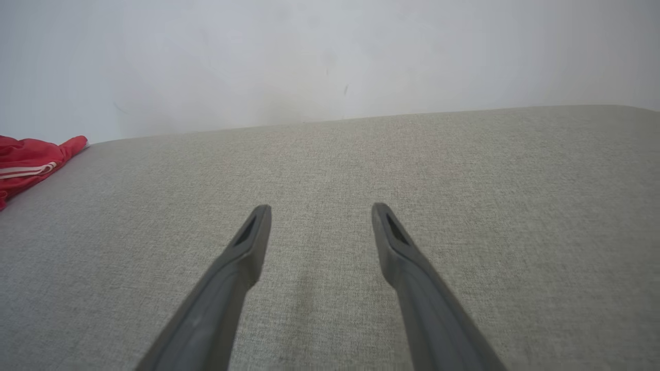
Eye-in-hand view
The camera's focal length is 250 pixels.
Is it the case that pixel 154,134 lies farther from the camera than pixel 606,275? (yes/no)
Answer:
yes
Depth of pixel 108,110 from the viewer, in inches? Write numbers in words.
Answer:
twenty-four inches
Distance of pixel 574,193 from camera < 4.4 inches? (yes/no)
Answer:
no
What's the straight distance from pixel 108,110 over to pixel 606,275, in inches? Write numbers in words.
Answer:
thirty-six inches
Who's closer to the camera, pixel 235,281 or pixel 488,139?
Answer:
pixel 235,281
